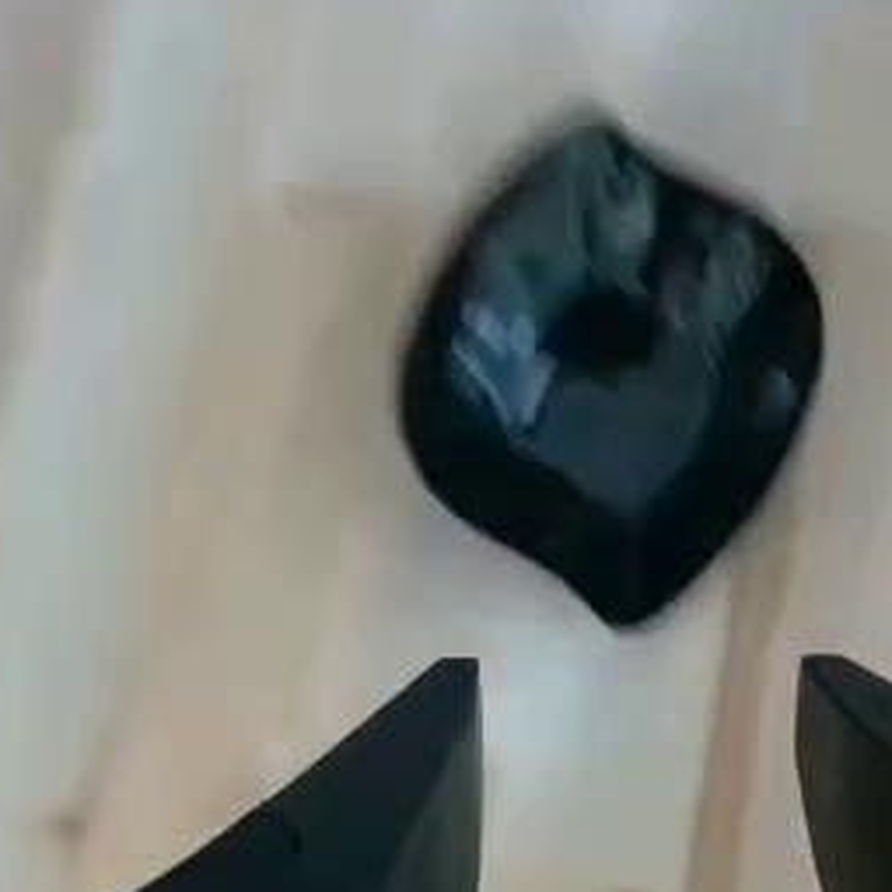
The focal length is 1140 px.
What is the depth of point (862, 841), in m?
0.089
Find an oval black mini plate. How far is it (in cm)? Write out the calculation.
Location: (613, 351)
Endpoints: (491, 534), (730, 198)
Span in pixels = sqrt((730 - 491)^2 + (534 - 198)^2) = 412 px
True span: about 8.5 cm
Depth = focal length * true span / span in pixels = 1140 * 8.5 / 412 = 23.5 cm
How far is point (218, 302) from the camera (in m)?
0.270
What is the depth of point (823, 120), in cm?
26.5
